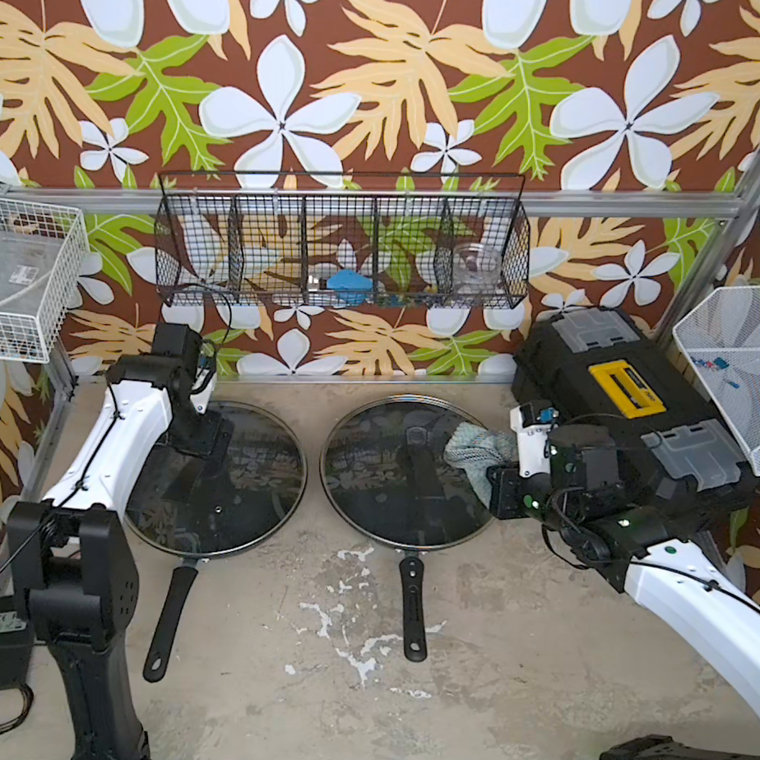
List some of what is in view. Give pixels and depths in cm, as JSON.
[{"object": "blue object in basket", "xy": [352, 285], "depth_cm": 96.2}, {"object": "black wire basket", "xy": [305, 238], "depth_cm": 99.7}]
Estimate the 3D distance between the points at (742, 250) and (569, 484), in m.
0.652
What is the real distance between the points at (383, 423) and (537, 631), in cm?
47.7
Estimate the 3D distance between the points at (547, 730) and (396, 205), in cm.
79.4
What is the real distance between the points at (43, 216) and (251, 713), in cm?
80.5
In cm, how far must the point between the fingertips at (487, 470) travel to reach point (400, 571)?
19.4
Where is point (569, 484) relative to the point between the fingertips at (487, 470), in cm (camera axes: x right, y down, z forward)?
3.3, 0.5, -20.2
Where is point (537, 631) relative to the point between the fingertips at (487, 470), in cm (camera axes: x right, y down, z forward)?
9.5, 24.8, 6.8
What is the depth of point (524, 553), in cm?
98.6
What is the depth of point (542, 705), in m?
0.837
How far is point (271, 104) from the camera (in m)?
0.853
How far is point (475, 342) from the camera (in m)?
1.209
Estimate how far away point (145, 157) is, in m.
0.913
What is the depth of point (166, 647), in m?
0.785
